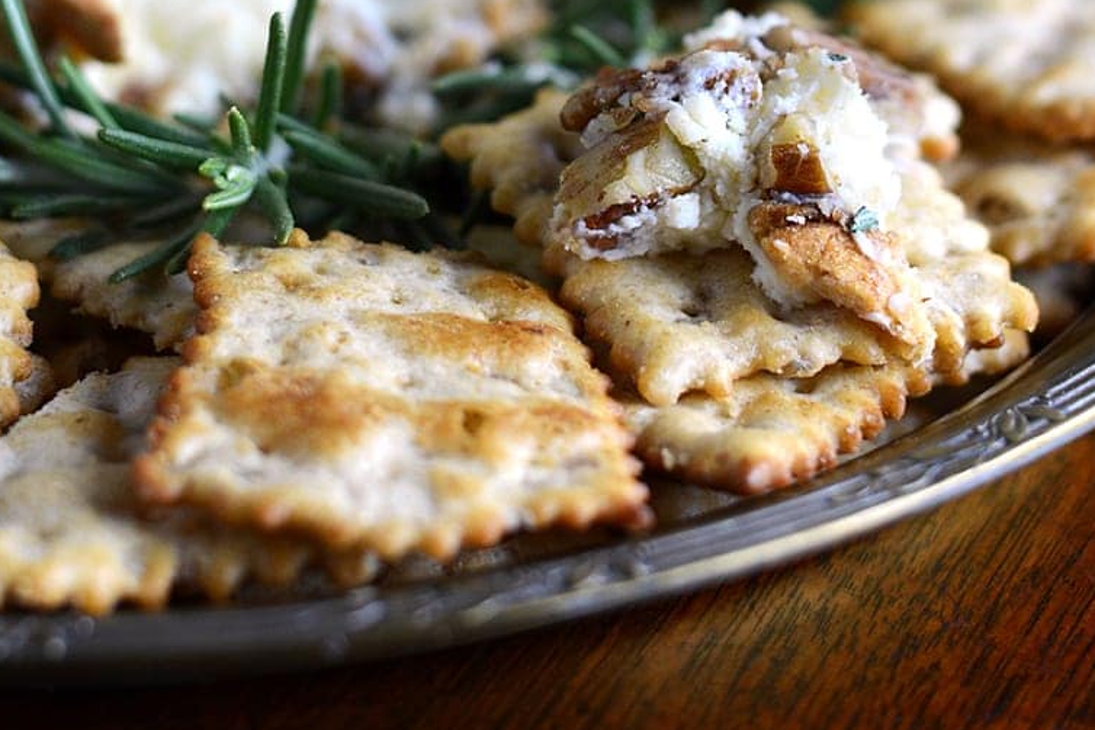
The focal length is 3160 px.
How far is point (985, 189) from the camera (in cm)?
34.4
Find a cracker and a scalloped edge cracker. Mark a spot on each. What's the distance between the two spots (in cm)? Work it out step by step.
Cracker: pixel (721, 289), depth ≈ 31.3 cm
Scalloped edge cracker: pixel (385, 404), depth ≈ 29.0 cm
Gap in the image plane ≈ 3.4 cm
Depth gap = 31.3 - 29.0 = 2.3 cm
Total distance = sqrt(gap in the image plane^2 + depth gap^2) = sqrt(3.4^2 + 2.3^2) = 4.1 cm
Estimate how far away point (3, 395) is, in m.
0.304
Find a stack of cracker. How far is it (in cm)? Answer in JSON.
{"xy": [754, 245], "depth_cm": 30.9}
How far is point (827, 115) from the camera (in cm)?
31.3
